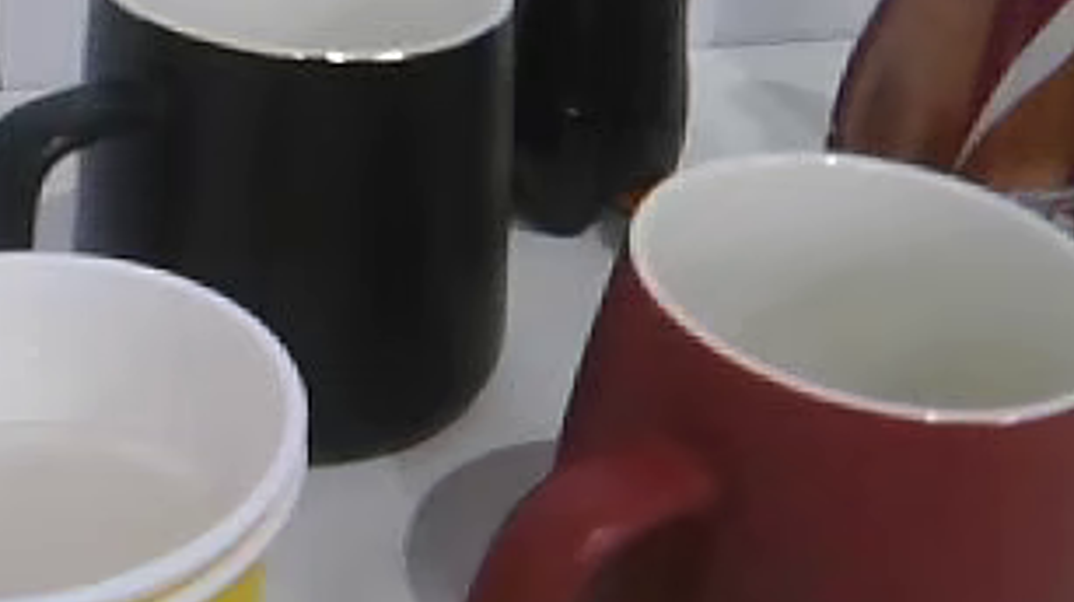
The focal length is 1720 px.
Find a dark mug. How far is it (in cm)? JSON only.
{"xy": [292, 113], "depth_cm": 30.2}
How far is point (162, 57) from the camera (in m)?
0.303
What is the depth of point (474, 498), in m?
0.337
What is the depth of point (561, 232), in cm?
43.2
